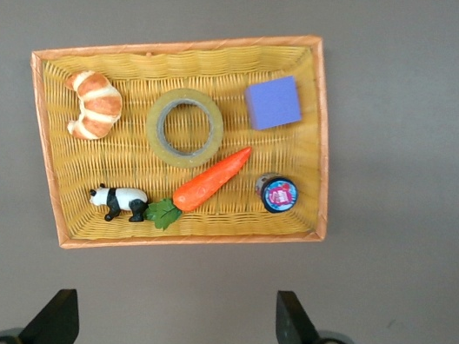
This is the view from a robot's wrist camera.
Ignoring sideways offset, the croissant is ahead of the fingertips along the tool axis by 32.5 centimetres.
The distance separating the orange toy carrot @ <194, 192> from the fingertips is 35.0 centimetres.
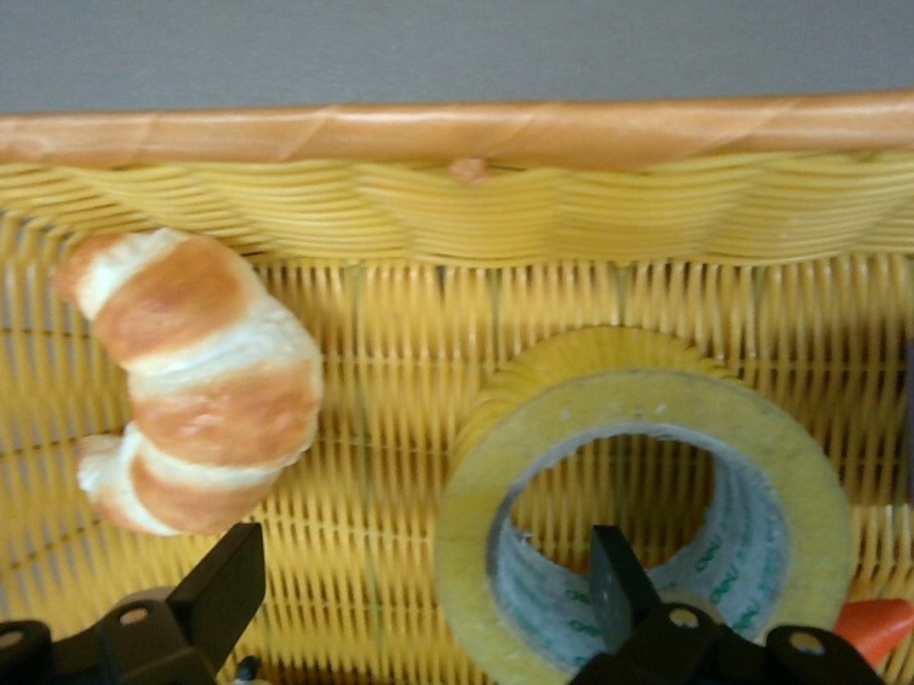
Ignoring sideways offset, the orange toy carrot is ahead of the fingertips along the tool axis by 1.3 centimetres.
The distance separating the croissant from the fingertips is 8.2 centimetres.
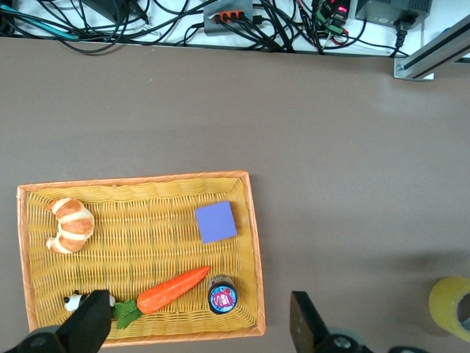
Ignoring sideways offset, the croissant is ahead of the fingertips along the tool axis by 36.2 centimetres.
The distance separating the orange toy carrot @ <152, 300> from the fingertips is 40.9 centimetres.
